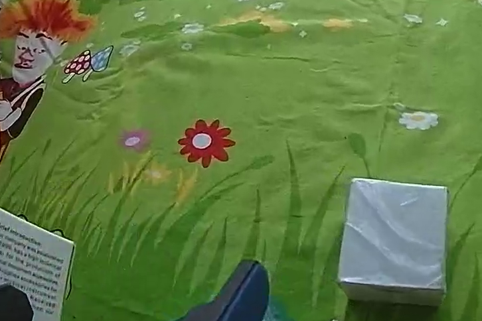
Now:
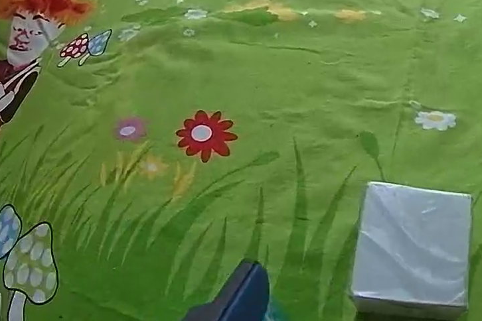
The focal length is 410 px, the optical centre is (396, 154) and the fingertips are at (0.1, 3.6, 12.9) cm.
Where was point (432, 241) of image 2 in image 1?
[412, 230]
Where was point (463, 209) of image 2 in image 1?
[440, 201]
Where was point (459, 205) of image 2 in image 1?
[435, 197]
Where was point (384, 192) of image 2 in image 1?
[367, 187]
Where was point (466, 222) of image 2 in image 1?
[442, 212]
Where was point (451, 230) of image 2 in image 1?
[429, 220]
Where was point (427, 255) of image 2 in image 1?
[408, 243]
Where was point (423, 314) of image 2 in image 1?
[406, 298]
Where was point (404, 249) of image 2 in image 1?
[387, 239]
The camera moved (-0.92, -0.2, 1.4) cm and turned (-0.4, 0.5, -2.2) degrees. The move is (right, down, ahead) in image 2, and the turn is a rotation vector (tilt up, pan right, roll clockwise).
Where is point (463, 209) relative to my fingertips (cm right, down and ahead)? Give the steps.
Match in image 1: (440, 201)
Lens distortion: small
Corrected for the turn = (440, 201) rotated by (0.4, -0.5, 2.2) degrees = (435, 200)
Shift in x = 435 - 463 = -28 px
Pixels from centre = 435 - 396 = 39 px
Depth = (focal length * move right - pixels from centre * move ahead) / shift = (410 * (-0.92) - 39 * 1.4) / (-28) = (-377.2 - 54.6) / (-28) = -431.8 / (-28) = 15.4 cm
Right of the camera = (x - centre x) * depth / focal length = (463 - 396) * 15.4 / 410 = 2.5 cm
Down from the camera = (y - centre y) * depth / focal length = (209 - 154) * 15.4 / 410 = 2.1 cm
Offset = (right, down, depth) - fingertips = (2.5, 2.1, 15.4) - (0.1, 3.6, 12.9) = (2.4, -1.5, 2.5) cm
Would closing now pinch that exact spot? no
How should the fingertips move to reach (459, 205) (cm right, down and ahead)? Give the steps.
Match in image 1: (435, 197)
Lens distortion: small
Corrected for the turn = (435, 197) rotated by (0.4, -0.5, 2.2) degrees = (430, 195)
Shift in x = 430 - 459 = -29 px
Pixels from centre = 430 - 396 = 34 px
Depth = (focal length * move right - pixels from centre * move ahead) / shift = (410 * (-0.92) - 34 * 1.4) / (-29) = (-377.2 - 47.6) / (-29) = -424.8 / (-29) = 14.6 cm
Right of the camera = (x - centre x) * depth / focal length = (459 - 396) * 14.6 / 410 = 2.2 cm
Down from the camera = (y - centre y) * depth / focal length = (205 - 154) * 14.6 / 410 = 1.8 cm
Offset = (right, down, depth) - fingertips = (2.2, 1.8, 14.6) - (0.1, 3.6, 12.9) = (2.1, -1.8, 1.7) cm
Would closing now pinch that exact spot? no
